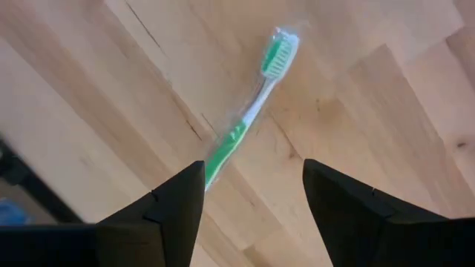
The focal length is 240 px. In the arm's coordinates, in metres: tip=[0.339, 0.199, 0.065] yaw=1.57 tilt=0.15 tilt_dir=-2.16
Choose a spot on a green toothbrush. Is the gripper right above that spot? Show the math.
Green toothbrush: pixel (249, 122)
Where the gripper would land: (263, 127)
Offset right in the picture ≈ -0.011 m
Offset up in the picture ≈ 0.005 m
Picture right, in the arm's axes = (cos(yaw), sin(yaw)) = (cos(1.57), sin(1.57)) = (0.001, 1.000)
Picture up, in the arm's axes = (-sin(yaw), cos(yaw)) = (-1.000, 0.001)
Move = offset right * picture right + offset up * picture up = -0.011 * (0.001, 1.000) + 0.005 * (-1.000, 0.001) = (-0.005, -0.011) m
New position = tip + move = (0.339, 0.199) + (-0.005, -0.011) = (0.334, 0.188) m
Length of the move = sqrt((-0.005)^2 + (-0.011)^2) = 0.012 m
Lined up (within 0.02 m)? 0.012 < 0.02, so yes
